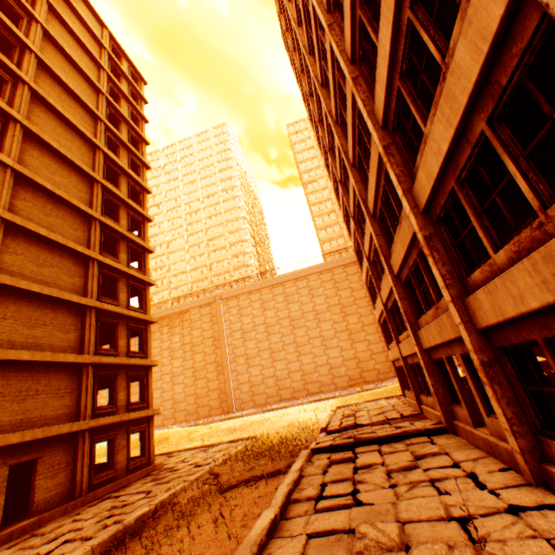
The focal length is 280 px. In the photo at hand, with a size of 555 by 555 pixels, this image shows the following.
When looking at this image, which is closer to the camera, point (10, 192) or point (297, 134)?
point (10, 192)

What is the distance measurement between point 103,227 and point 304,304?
1193 inches

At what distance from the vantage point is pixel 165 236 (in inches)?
2621

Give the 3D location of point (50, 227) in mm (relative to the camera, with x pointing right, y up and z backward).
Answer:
(-12156, 2673, -14875)

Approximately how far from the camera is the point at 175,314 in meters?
48.6

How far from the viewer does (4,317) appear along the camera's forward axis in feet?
38.3

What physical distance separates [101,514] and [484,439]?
43.5ft

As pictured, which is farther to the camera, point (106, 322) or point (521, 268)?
point (106, 322)

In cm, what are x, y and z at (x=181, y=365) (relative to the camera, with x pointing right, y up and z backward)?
(-1561, -1434, -4522)

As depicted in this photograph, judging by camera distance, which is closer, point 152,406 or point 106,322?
point 106,322

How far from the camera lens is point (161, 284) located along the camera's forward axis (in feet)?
206

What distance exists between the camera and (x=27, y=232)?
44.4 feet

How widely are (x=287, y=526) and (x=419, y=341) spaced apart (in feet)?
25.3

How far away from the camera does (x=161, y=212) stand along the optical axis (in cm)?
6962

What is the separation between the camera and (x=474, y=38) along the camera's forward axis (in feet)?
11.8

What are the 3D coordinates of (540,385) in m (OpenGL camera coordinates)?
(4.39, -1.80, -4.62)

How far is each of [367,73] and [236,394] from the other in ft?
136

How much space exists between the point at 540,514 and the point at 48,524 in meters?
15.3

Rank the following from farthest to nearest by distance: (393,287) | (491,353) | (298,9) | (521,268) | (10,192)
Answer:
(298,9), (10,192), (393,287), (491,353), (521,268)

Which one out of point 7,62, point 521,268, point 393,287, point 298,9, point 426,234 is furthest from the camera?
point 298,9

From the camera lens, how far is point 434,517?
4.64 m

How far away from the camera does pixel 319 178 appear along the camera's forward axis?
6084 centimetres

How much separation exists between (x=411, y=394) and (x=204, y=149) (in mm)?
74745
